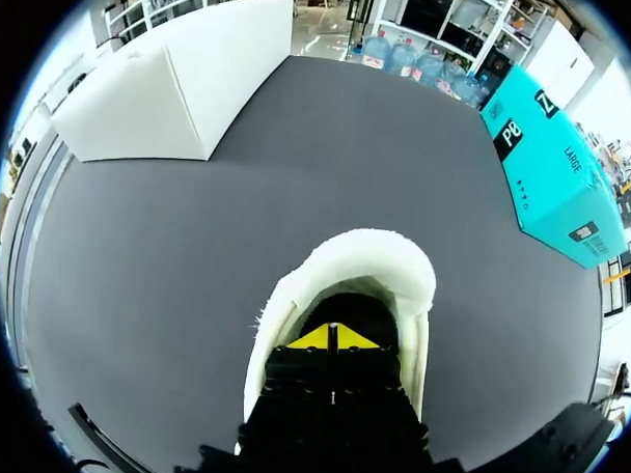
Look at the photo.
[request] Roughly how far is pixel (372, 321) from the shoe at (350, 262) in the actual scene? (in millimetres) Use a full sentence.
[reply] The vector from pixel (372, 321) to the shoe at (350, 262) has a length of 60 mm.
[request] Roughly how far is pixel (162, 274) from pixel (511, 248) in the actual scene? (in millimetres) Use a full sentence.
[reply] The vector from pixel (162, 274) to pixel (511, 248) has a length of 392 mm.
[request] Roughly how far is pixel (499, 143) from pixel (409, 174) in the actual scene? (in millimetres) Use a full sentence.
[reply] The vector from pixel (499, 143) to pixel (409, 174) has a length of 237 mm.
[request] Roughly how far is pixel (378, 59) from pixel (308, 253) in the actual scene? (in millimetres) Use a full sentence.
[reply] The vector from pixel (378, 59) to pixel (308, 253) has a length of 2327 mm.
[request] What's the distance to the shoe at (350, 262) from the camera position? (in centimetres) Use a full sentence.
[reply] The shoe at (350, 262) lies at roughly 7 cm from the camera.
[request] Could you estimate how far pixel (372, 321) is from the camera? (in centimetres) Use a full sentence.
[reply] The estimated depth of pixel (372, 321) from the camera is 11 cm.
